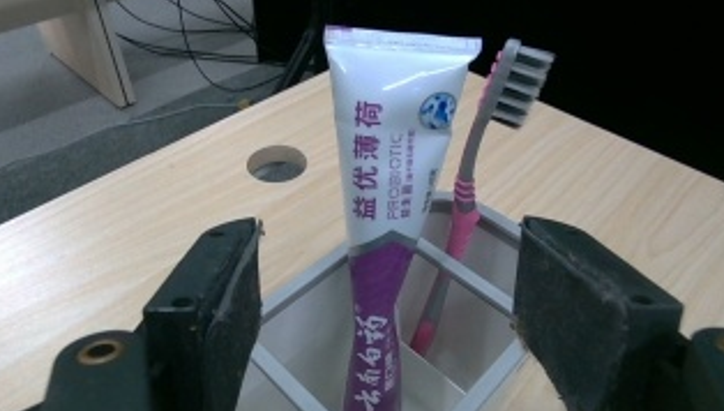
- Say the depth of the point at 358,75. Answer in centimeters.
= 14.5
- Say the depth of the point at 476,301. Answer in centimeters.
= 19.6
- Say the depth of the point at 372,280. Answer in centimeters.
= 17.0
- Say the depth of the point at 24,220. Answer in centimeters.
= 35.2
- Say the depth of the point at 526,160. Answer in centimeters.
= 43.0
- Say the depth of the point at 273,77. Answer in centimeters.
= 176.5
